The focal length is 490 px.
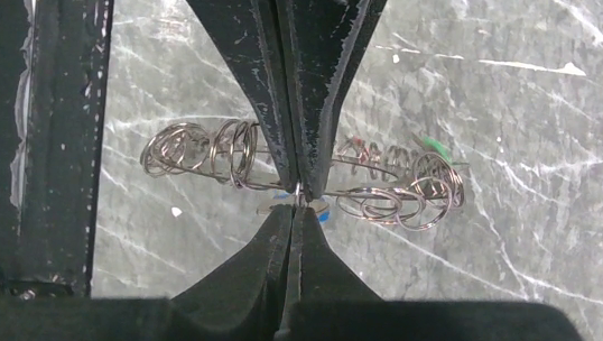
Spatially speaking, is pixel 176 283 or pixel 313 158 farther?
pixel 176 283

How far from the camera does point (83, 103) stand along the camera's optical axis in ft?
1.438

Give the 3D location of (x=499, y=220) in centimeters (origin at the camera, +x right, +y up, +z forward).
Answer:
(18.8, -4.7, 45.8)

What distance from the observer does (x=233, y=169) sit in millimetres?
449

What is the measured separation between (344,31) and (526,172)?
0.411m

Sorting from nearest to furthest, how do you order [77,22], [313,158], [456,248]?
[313,158] → [77,22] → [456,248]

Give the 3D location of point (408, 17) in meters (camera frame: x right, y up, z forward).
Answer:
(0.096, 0.137, 0.430)

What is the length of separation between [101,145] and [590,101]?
45.2 cm

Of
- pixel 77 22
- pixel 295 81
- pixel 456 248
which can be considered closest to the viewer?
pixel 295 81

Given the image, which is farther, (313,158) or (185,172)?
(185,172)

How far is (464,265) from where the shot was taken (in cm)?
46.4

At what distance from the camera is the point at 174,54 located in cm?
43.4

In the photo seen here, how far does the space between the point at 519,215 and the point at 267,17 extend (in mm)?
425

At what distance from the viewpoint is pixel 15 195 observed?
17.54 inches

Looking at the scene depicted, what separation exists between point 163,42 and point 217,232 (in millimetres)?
180

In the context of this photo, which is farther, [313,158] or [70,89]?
[70,89]

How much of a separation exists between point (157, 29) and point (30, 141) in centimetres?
15.3

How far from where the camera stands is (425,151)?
1.470 ft

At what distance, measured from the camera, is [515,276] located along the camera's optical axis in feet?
1.531

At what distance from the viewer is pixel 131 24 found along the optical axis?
1.410ft

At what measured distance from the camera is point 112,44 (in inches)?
17.01

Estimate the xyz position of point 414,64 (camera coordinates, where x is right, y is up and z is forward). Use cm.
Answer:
(10.2, 9.6, 43.6)
